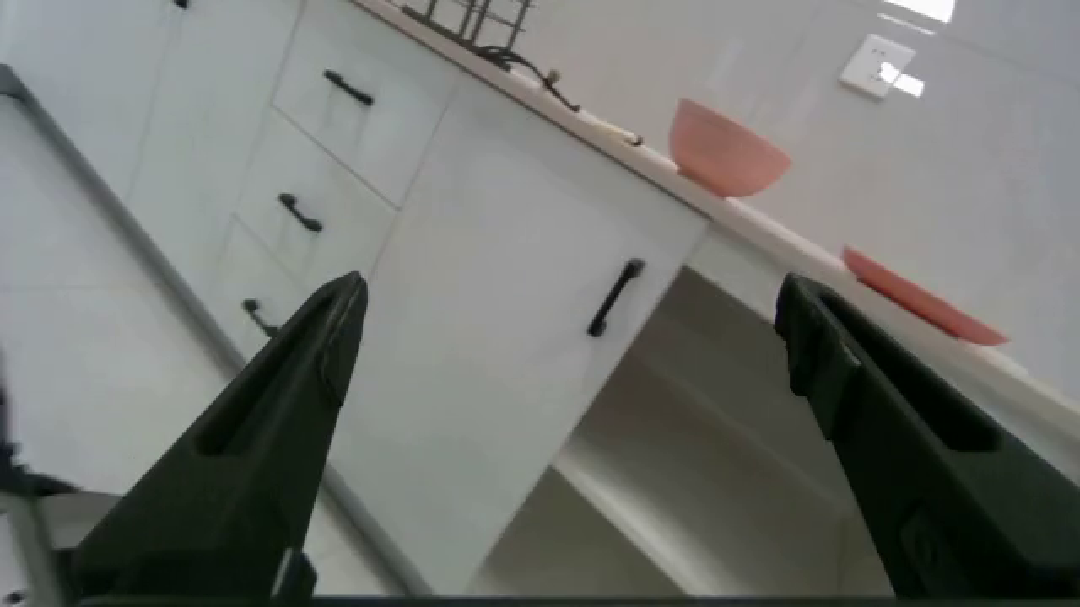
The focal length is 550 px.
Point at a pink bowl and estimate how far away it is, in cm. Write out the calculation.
Pixel: (721, 154)
Edge pixels: (672, 128), (771, 183)
Size in the image = sqrt((771 - 672)^2 + (183 - 128)^2) = 113 px
Physical size: about 12.5 cm
Distance = focal length * physical size / size in the image = 550 * 12.5 / 113 = 60.8 cm
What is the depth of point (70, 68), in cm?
149.2
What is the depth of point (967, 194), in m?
0.905
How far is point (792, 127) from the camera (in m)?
1.043
